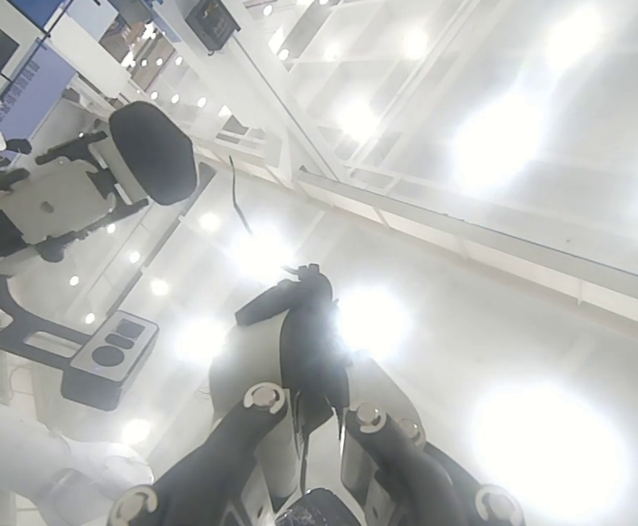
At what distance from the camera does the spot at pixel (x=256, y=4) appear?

6.4 meters

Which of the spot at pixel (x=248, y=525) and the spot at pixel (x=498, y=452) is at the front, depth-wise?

The spot at pixel (x=248, y=525)

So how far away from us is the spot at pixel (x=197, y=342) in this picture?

4.8 meters

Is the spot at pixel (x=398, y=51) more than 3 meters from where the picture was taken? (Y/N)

Y

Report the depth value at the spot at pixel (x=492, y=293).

3.0 meters

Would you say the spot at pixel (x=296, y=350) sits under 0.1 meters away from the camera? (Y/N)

N

